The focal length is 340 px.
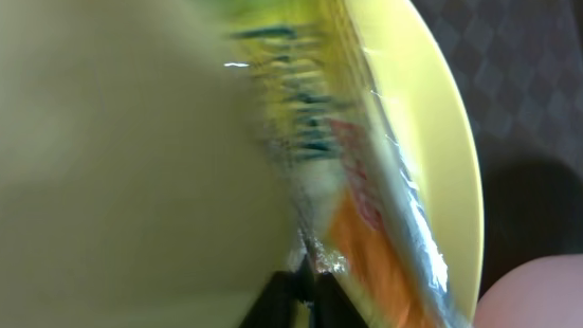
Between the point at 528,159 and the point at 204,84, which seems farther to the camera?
the point at 528,159

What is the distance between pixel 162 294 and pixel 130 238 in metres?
0.018

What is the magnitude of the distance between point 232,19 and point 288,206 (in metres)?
0.059

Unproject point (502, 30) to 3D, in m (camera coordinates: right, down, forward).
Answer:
(0.087, -0.055, 0.139)

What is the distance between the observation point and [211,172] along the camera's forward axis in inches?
3.98

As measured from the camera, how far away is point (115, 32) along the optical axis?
0.096 metres

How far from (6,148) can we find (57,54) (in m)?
0.027

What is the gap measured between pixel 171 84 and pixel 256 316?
6.8 centimetres

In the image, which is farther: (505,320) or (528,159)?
(528,159)

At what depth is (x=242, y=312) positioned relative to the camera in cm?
10.1

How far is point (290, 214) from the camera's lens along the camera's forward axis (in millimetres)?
106

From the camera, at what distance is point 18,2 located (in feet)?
0.295

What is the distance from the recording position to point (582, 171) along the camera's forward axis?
0.148 metres

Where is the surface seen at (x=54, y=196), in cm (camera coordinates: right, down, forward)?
(-6.1, 0.8, 8.9)

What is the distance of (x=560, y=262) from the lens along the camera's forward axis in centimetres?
10.8

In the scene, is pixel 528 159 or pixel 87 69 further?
pixel 528 159

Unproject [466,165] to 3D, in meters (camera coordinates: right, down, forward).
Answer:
(0.052, 0.000, 0.101)

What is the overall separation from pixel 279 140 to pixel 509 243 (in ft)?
0.335

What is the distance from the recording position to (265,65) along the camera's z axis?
0.104 meters

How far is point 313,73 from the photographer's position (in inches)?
3.94
